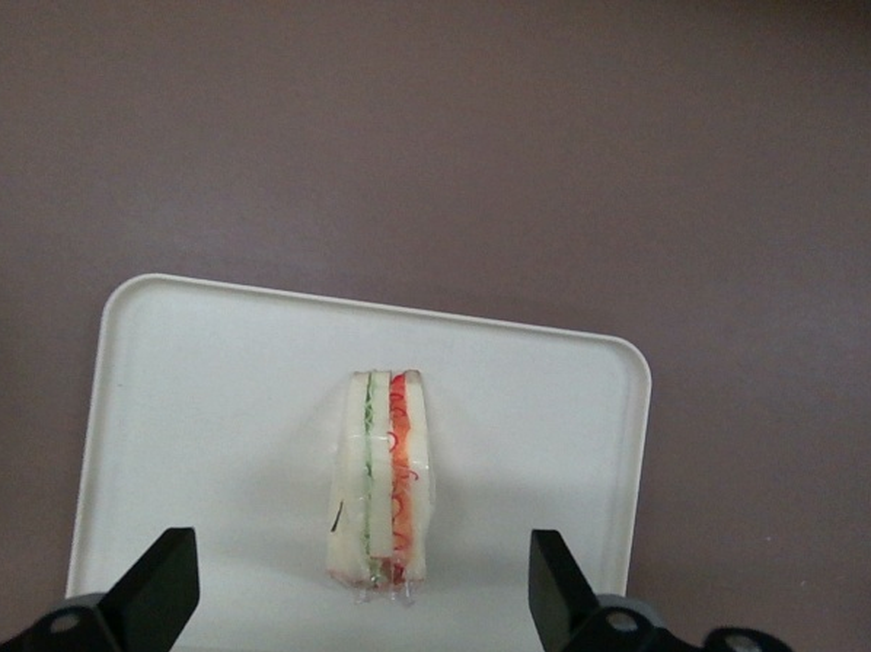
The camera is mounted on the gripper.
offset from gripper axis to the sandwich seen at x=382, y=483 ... left 4 millimeters, then down 52 millimeters
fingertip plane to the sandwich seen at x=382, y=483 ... 167 millimeters
